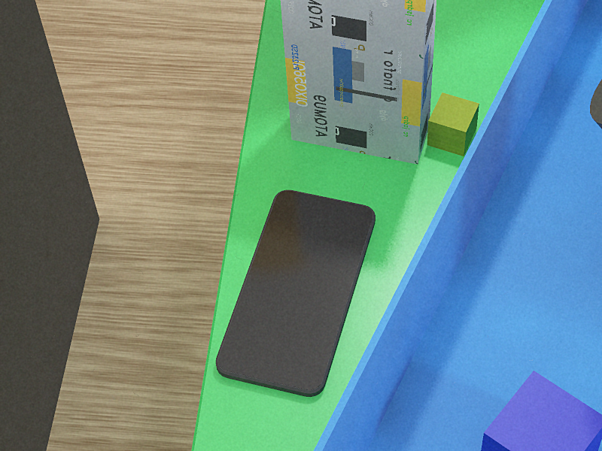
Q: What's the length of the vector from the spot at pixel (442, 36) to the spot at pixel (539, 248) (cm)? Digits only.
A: 21.5
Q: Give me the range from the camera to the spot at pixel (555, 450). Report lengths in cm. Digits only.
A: 80.2
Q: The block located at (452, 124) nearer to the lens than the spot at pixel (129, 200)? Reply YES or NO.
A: YES
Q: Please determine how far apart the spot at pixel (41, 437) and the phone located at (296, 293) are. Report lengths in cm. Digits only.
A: 94.3
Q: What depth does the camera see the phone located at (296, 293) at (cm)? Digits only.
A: 93.0
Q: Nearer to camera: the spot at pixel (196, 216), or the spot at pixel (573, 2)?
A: spot at pixel (573, 2)
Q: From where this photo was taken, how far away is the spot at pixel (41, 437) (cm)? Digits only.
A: 177.7
